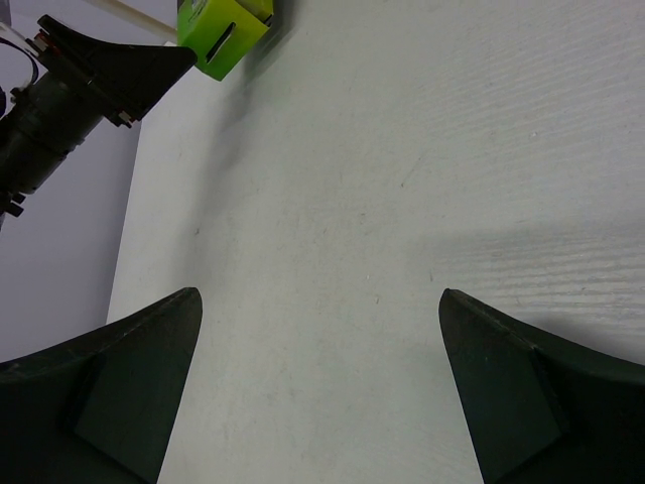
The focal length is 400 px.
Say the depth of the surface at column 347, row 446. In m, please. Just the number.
0.229
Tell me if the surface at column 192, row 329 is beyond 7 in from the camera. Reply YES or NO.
NO
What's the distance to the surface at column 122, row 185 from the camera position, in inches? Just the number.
33.0
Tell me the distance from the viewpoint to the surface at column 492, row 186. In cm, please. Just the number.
18.8
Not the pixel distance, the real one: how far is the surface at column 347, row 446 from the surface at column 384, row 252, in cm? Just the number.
11.4
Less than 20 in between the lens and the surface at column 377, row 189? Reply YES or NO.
YES
